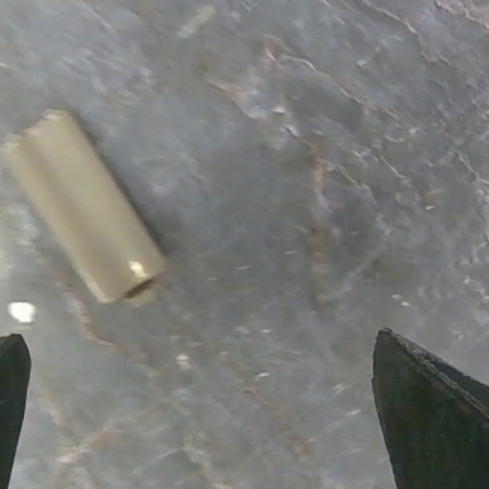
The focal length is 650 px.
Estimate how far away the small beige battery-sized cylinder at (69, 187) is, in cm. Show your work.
True size: about 5.8 cm
Endpoints: (30, 127), (137, 292)
Apparent size = sqrt((137 - 30)^2 + (292 - 127)^2) = 197 px
Depth = focal length * true size / apparent size = 650 * 5.8 / 197 = 19.1 cm
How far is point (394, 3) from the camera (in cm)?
19.0
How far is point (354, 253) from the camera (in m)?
0.215
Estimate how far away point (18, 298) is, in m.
0.205
